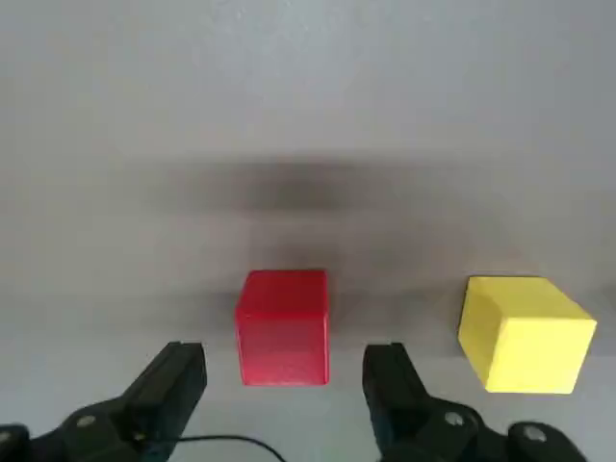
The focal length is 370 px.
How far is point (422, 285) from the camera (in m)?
0.235
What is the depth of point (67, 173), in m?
0.210
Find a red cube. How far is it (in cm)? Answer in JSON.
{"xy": [283, 324], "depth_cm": 18.5}
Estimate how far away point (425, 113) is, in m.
0.198
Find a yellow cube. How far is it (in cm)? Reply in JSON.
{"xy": [524, 333], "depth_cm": 19.1}
